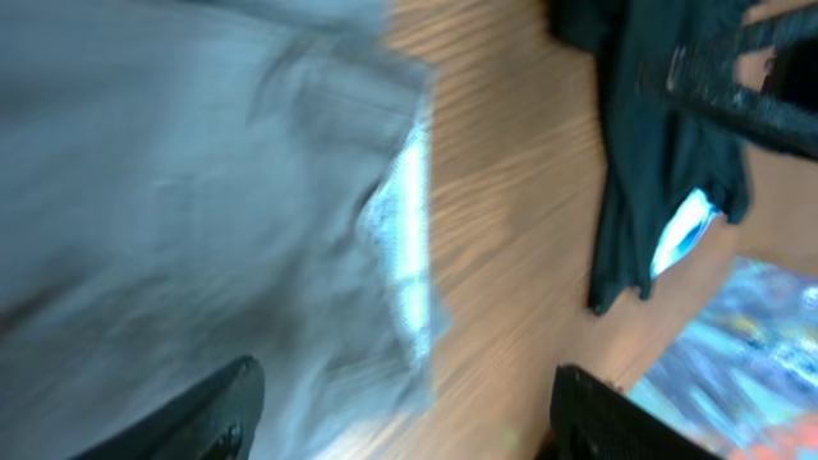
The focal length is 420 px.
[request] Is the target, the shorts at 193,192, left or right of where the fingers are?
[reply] left
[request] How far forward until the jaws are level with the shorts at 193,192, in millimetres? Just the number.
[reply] 126
